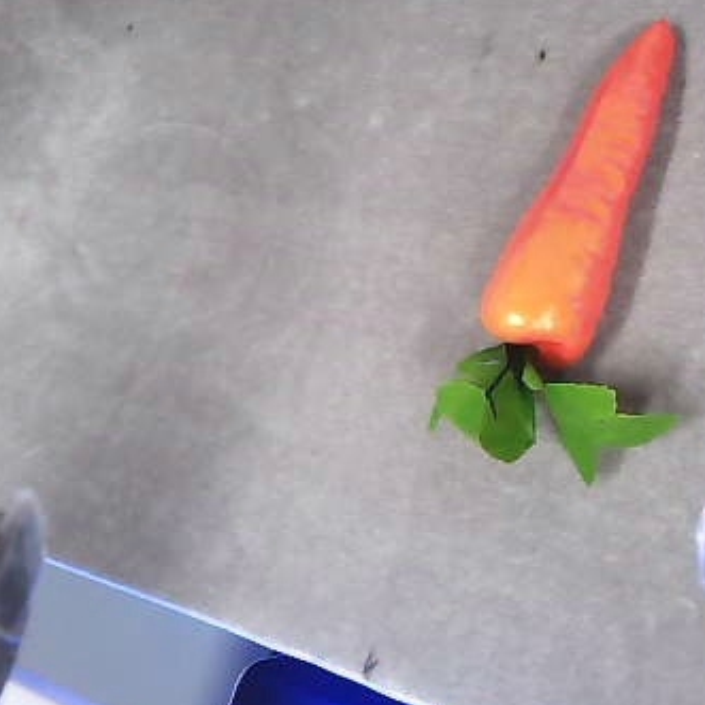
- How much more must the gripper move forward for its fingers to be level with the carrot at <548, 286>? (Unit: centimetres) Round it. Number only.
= 19
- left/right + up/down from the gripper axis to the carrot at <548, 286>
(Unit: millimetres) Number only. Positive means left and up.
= [-58, -27]
